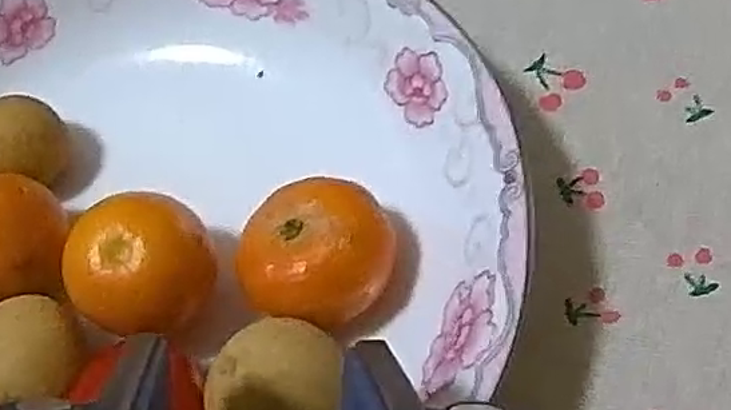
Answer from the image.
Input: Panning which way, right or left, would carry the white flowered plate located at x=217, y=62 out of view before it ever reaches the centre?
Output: Right.
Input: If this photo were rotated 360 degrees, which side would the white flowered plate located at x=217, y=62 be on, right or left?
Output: Left.
